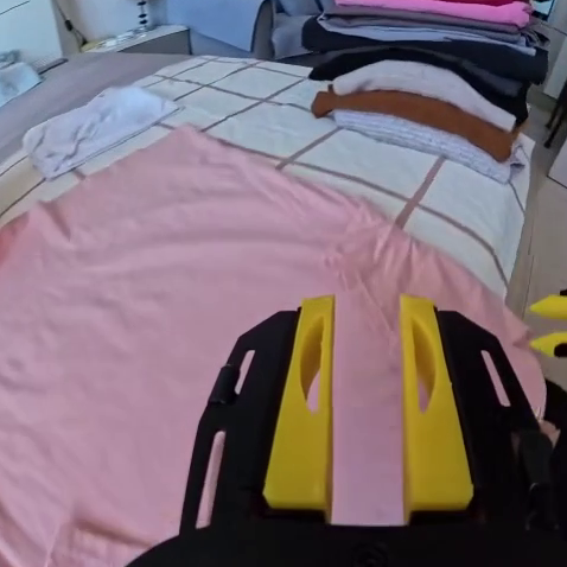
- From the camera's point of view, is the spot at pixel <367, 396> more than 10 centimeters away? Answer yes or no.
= yes
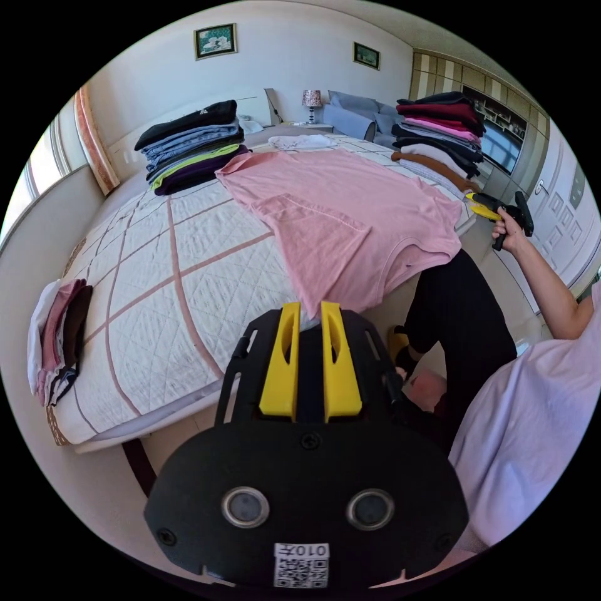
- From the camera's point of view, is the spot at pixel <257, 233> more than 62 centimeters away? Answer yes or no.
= no
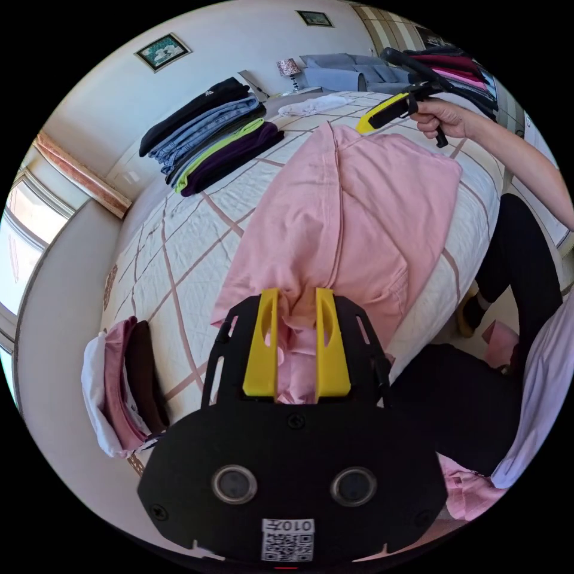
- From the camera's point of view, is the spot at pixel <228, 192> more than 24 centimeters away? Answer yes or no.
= yes
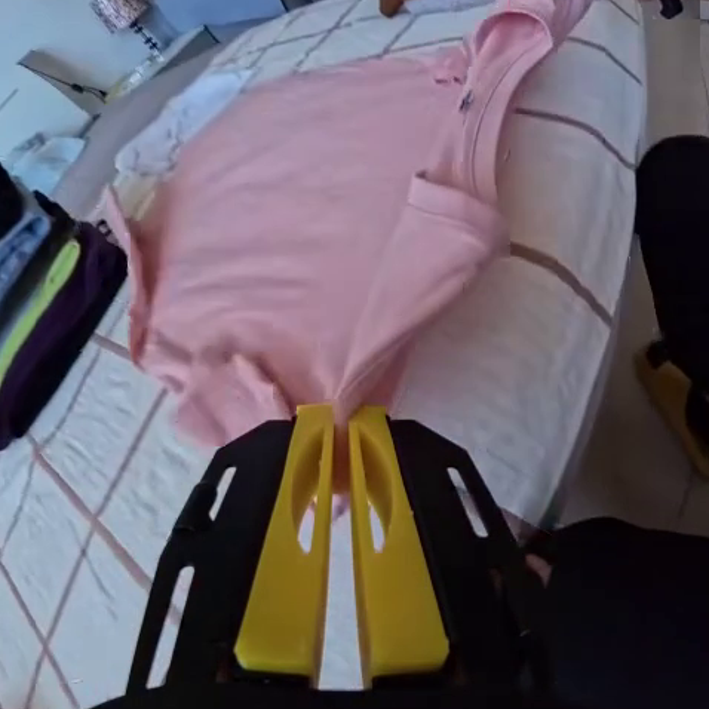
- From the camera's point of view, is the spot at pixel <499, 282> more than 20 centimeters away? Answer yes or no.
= yes
